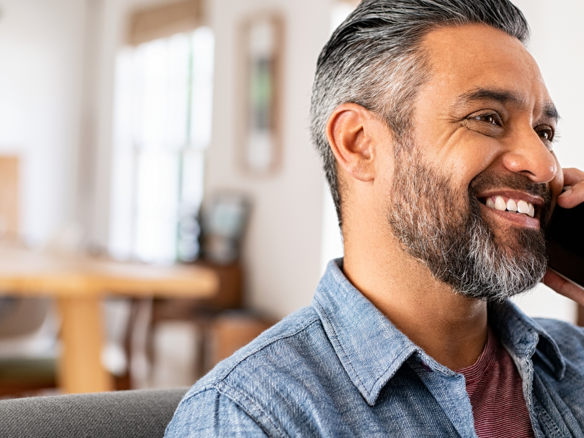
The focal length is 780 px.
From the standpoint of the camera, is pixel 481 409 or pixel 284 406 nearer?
pixel 284 406

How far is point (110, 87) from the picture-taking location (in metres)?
7.41

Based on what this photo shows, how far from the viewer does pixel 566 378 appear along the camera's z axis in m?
1.10

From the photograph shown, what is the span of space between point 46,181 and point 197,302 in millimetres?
3407

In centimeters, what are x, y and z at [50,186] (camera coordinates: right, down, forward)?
(-241, -33, 794)

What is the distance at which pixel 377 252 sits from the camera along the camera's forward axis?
1.06m

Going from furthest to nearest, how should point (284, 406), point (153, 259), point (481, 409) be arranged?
point (153, 259) → point (481, 409) → point (284, 406)

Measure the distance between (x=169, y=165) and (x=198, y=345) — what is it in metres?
2.04

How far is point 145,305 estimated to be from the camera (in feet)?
15.4

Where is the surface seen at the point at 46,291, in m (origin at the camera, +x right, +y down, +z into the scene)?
(-0.70, 0.21, 2.26)

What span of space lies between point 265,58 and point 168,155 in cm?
177

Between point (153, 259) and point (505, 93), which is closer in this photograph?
point (505, 93)

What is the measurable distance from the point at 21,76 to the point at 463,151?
742 cm

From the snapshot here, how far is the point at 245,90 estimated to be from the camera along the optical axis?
5497 millimetres

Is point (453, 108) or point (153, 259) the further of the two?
point (153, 259)

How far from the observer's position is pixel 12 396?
2776 mm

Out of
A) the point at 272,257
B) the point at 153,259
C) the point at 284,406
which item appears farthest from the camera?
the point at 153,259

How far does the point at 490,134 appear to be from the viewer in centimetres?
101

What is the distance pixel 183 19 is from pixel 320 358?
5.70 meters

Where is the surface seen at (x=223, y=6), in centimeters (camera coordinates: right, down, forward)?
(-50, -157, 580)

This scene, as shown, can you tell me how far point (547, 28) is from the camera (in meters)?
3.30

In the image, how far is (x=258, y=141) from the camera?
536cm

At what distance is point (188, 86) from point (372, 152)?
5.48 meters
